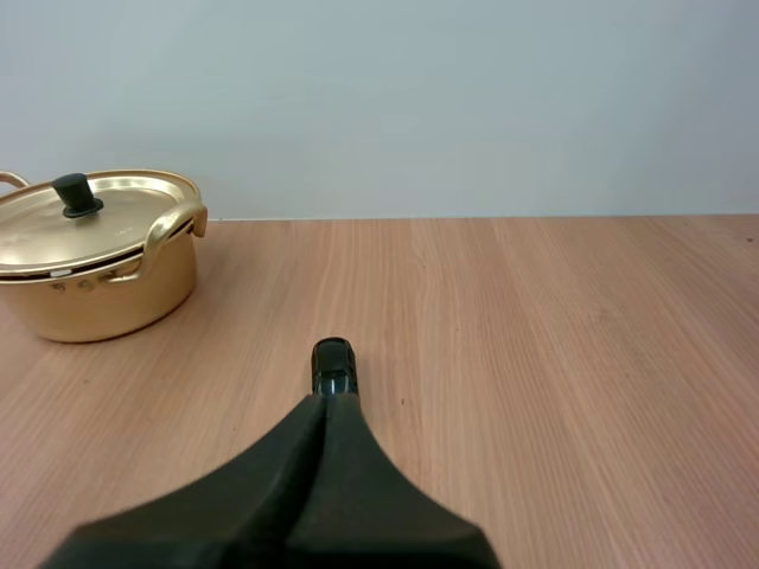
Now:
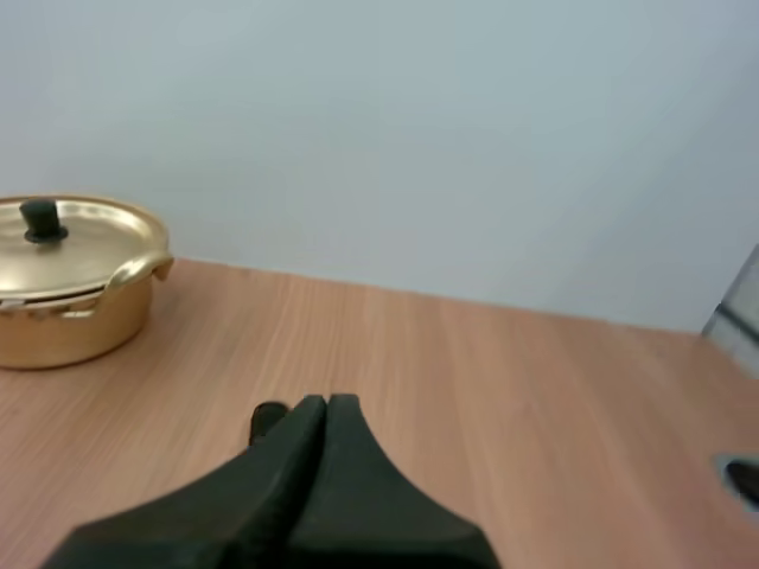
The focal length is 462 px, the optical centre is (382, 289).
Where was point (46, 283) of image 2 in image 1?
[89, 252]
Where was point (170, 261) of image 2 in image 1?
[203, 213]
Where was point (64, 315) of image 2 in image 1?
[112, 281]
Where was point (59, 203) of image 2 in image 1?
[92, 181]
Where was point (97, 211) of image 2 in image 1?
[129, 182]
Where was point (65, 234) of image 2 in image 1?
[100, 206]
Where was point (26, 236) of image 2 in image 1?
[64, 213]
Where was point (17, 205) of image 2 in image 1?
[51, 187]
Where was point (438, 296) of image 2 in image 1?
[488, 218]
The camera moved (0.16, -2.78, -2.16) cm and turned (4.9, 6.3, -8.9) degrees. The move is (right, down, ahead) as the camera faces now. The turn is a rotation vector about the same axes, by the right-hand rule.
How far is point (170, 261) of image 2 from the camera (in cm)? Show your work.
In image 1: (203, 213)
Lens distortion: small
Without the rotation = (203, 213) rotated by (-4.9, -6.3, 8.9) degrees = (156, 219)
Shift in y = 219 - 261 = -42 px
Pixels from centre = 219 - 289 = -70 px
Depth = (focal length · move down - pixels from centre · move ahead) / shift = (462 · (-2.78) - (-70) · (-2.16)) / (-42) = (-1284.36 - 151.2) / (-42) = -1435.56 / (-42) = 34.2 cm
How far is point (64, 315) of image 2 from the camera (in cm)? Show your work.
In image 1: (112, 281)
Lens distortion: small
Without the rotation = (112, 281) rotated by (-4.9, -6.3, 8.9) degrees = (41, 272)
Shift in y = 272 - 315 = -43 px
Pixels from centre = 272 - 289 = -17 px
Depth = (focal length · move down - pixels from centre · move ahead) / shift = (462 · (-2.78) - (-17) · (-2.16)) / (-43) = (-1284.36 - 36.72) / (-43) = -1321.08 / (-43) = 30.7 cm
